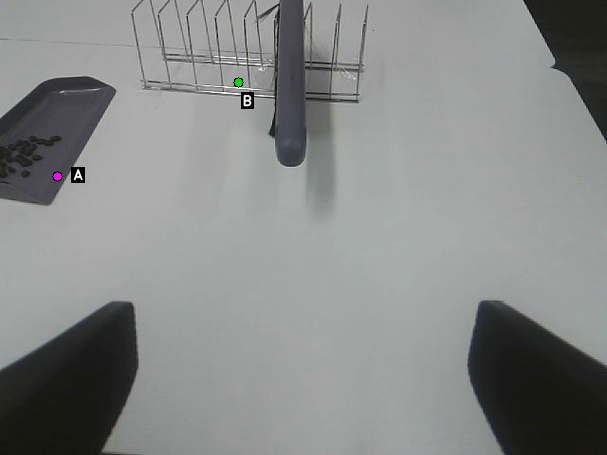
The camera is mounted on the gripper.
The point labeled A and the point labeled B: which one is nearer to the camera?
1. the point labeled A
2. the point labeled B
1
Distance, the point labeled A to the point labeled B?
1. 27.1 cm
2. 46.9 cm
1
